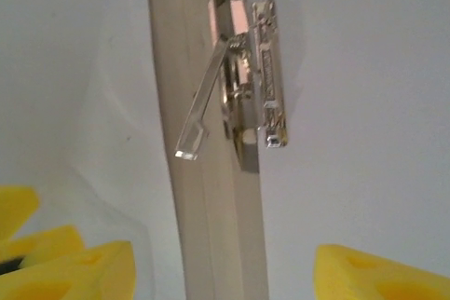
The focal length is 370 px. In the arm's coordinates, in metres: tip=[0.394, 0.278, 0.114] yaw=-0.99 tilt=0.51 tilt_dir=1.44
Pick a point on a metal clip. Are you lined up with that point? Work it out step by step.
Metal clip: pixel (246, 79)
Where the gripper would land: (302, 174)
Error right in the image: about -0.028 m
Error up in the image: about 0.046 m
Image right, in the arm's axes = (cos(yaw), sin(yaw)) = (cos(-0.99), sin(-0.99)) = (0.549, -0.836)
Image up, in the arm's axes = (-sin(yaw), cos(yaw)) = (0.836, 0.549)
Move = error right * image right + error up * image up = -0.028 * (0.549, -0.836) + 0.046 * (0.836, 0.549) = (0.023, 0.049) m
Goal = tip + move = (0.394, 0.278) + (0.023, 0.049) = (0.417, 0.327) m
Distance to move = sqrt(0.023^2 + 0.049^2) = 0.054 m
Lined up (within 0.02 m)? 0.054 >= 0.02, so no
